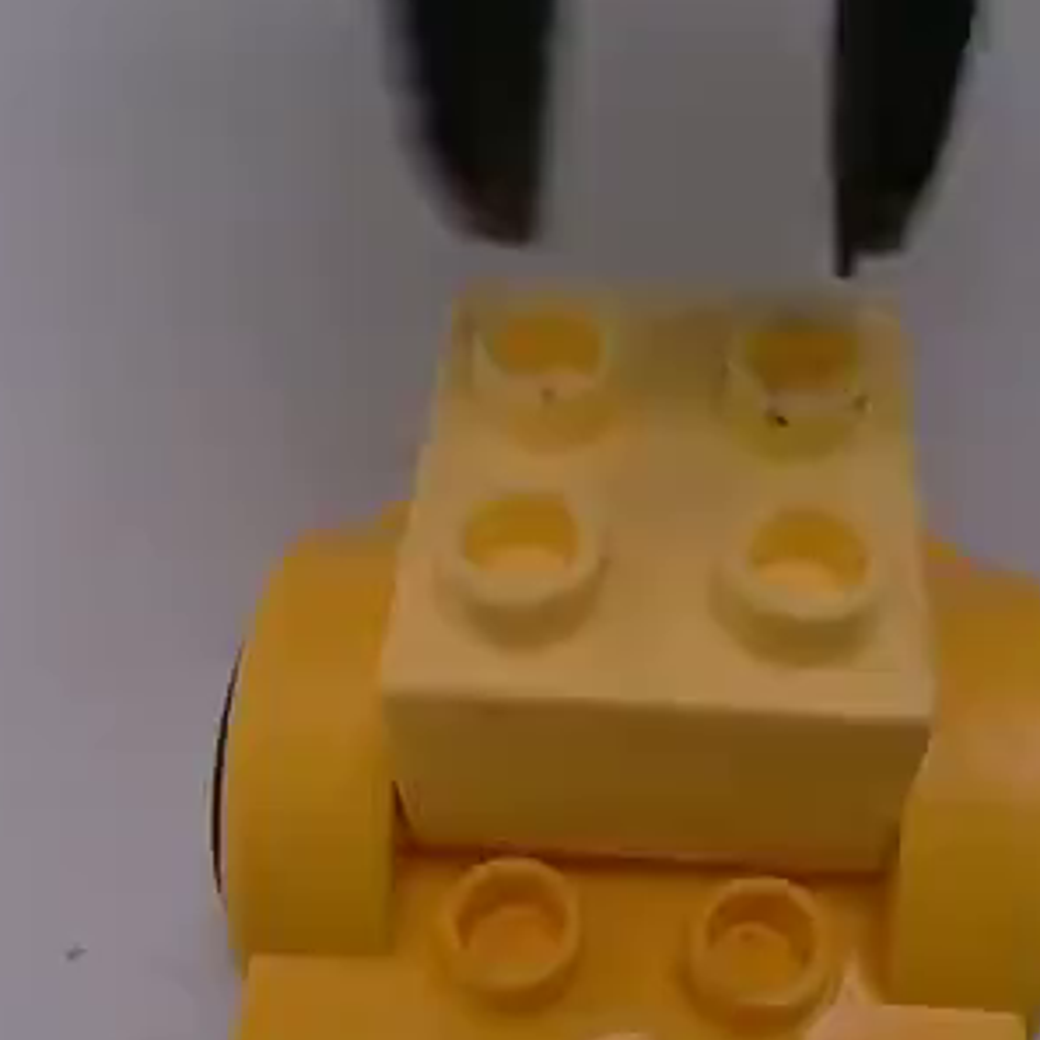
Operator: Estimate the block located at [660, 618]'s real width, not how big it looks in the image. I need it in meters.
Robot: Somewhere near 0.032m.
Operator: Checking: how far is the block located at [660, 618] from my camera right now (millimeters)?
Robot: About 82mm from the camera.
